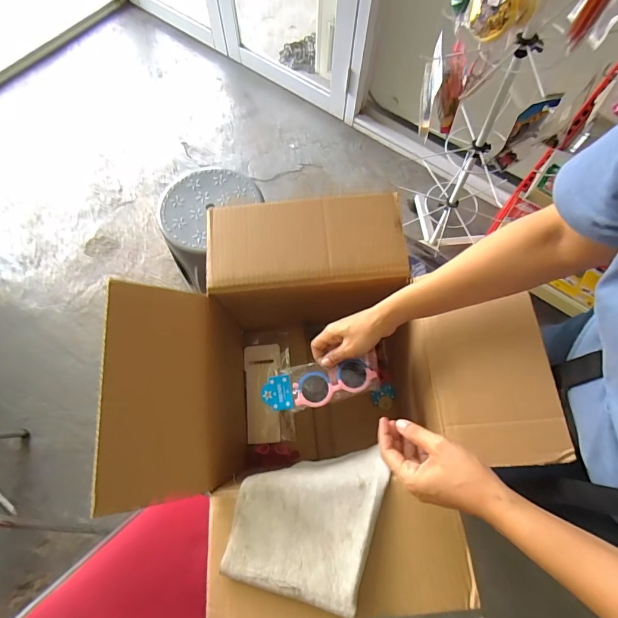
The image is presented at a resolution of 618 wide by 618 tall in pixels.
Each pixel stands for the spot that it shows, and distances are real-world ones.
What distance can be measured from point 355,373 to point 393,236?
0.23m

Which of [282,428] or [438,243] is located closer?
[282,428]

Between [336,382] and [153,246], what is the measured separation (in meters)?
1.17

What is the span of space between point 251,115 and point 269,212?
145.0cm

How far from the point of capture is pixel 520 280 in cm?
40.7

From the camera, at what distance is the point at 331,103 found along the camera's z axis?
1.73 m

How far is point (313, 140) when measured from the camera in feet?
5.55

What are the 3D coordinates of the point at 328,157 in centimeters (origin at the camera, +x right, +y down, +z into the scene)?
(9.6, -69.4, 164.8)

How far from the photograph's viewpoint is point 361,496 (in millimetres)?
465

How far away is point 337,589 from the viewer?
1.357 ft

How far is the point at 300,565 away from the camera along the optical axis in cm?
43.2

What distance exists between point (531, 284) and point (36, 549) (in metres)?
1.45

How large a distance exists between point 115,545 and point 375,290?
51.4cm

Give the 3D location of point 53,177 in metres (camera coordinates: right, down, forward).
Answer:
(-1.102, -0.573, 1.590)

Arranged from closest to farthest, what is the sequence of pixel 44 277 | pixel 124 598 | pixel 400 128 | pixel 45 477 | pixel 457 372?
1. pixel 124 598
2. pixel 457 372
3. pixel 45 477
4. pixel 44 277
5. pixel 400 128

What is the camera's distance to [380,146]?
167.7cm

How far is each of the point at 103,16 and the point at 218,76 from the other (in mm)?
873

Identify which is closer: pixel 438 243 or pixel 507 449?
pixel 507 449

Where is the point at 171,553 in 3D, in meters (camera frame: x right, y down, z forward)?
(-0.187, 0.334, 0.511)

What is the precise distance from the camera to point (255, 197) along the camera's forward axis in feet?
3.31

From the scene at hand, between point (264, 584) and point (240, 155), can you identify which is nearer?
point (264, 584)

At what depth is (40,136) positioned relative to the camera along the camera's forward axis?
173.3 centimetres

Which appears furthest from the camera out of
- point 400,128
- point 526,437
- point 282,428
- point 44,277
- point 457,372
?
point 400,128
